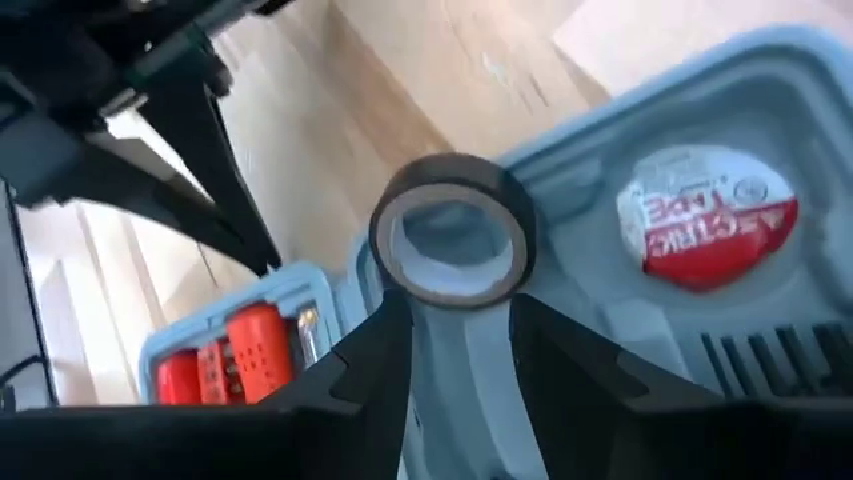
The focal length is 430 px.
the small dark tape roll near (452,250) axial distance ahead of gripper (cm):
2.0
